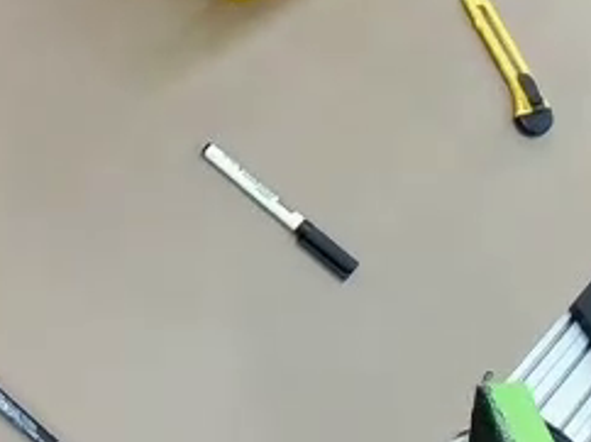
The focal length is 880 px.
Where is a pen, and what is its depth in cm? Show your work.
Pixel: (308, 233)
Endpoints: (204, 146), (351, 272)
Apparent size = √((351 - 204)² + (272 - 146)²) = 194 px
Physical size ≈ 13.7 cm
Depth = focal length × physical size / apparent size = 880 × 13.7 / 194 = 62.1 cm
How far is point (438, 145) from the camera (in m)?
0.674
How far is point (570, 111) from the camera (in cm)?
71.6
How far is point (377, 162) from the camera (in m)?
0.656
